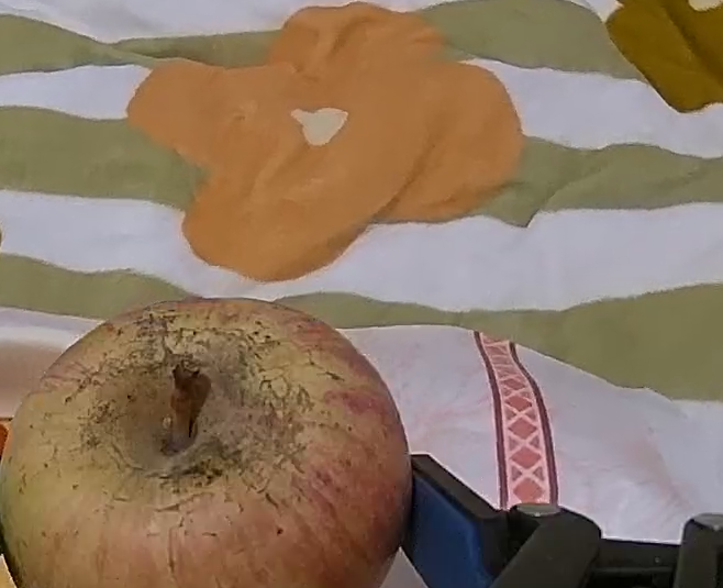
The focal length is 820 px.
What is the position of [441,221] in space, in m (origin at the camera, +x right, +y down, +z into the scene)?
(0.052, -0.047, 0.531)

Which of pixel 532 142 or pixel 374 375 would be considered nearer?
pixel 374 375

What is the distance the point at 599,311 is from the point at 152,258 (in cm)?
27.9

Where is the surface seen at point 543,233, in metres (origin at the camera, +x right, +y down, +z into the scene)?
(0.117, -0.038, 0.516)

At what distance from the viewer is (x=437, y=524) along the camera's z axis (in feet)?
0.372

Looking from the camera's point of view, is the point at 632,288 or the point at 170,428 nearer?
the point at 170,428

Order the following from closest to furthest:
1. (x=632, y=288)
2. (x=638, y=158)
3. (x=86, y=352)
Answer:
(x=86, y=352) < (x=632, y=288) < (x=638, y=158)

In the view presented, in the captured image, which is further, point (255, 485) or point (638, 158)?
point (638, 158)

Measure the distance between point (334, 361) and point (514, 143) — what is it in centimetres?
45.4

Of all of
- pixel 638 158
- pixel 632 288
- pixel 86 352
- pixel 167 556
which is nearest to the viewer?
pixel 167 556

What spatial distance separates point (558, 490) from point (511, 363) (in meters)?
0.065

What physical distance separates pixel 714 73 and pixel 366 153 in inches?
11.65

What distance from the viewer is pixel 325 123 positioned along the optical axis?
564 millimetres

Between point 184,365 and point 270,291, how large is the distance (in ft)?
1.277

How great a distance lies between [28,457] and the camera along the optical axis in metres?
0.109

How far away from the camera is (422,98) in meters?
0.564

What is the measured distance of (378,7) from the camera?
24.58 inches

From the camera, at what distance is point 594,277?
49.2 cm

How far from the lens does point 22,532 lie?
0.345ft

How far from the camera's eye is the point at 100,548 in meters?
0.100

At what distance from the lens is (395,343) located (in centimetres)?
28.9

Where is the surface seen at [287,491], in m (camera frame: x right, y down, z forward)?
(-0.009, 0.026, 0.105)

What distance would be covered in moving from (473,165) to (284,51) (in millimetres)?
180
